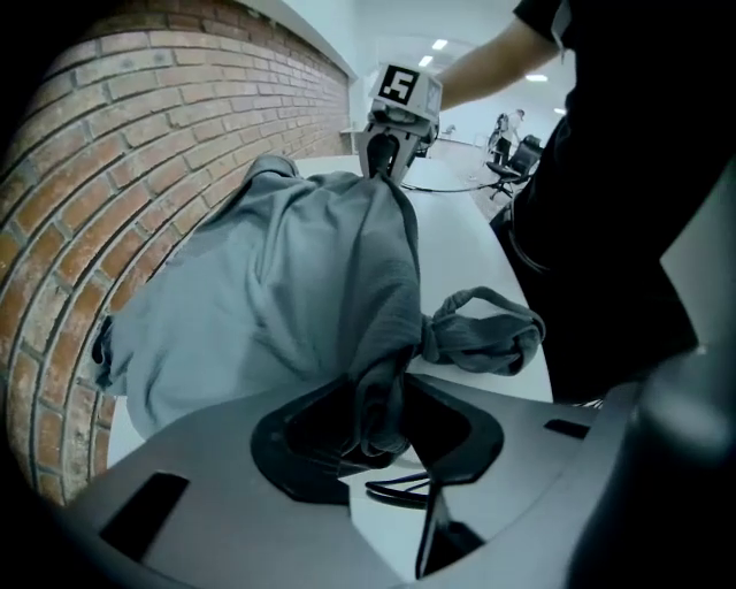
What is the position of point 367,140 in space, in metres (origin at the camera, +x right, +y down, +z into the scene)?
(-0.008, -0.249, 0.230)

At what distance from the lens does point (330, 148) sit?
1232 mm

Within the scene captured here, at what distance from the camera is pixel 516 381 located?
125 millimetres

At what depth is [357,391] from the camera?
0.09m

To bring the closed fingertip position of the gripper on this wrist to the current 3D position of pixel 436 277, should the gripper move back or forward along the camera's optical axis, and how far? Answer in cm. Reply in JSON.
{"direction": "forward", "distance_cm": 8.3}

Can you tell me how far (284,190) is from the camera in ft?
0.61

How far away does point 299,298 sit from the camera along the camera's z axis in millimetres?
142

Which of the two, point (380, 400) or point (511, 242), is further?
point (511, 242)

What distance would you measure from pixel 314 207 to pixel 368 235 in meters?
0.09

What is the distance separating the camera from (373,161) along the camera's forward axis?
248mm

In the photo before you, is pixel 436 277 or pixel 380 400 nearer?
pixel 380 400

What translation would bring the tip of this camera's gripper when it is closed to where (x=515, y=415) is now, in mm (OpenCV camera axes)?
(40, -12, -69)

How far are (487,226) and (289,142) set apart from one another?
95.8 cm

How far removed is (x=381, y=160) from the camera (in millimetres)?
255

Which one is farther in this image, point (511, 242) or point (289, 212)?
point (511, 242)

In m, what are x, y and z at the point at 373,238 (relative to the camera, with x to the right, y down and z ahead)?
(0.001, -0.049, 0.152)

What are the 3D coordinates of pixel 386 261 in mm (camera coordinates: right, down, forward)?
(12, -25, 139)

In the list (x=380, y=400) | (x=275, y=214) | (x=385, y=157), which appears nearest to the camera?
(x=380, y=400)

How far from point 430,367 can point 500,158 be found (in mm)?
3623

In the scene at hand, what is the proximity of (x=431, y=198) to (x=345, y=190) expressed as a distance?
0.652 ft

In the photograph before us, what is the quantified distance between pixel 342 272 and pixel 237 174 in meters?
0.61

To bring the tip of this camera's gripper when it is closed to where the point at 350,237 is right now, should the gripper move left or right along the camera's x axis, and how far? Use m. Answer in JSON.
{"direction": "left", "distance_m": 0.030}

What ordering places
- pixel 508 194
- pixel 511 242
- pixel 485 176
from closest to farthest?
pixel 511 242 → pixel 508 194 → pixel 485 176

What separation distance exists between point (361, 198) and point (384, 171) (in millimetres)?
114

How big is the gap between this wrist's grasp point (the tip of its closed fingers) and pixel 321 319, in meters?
0.07

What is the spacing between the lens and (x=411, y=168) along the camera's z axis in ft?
1.44

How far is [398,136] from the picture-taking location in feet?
0.69
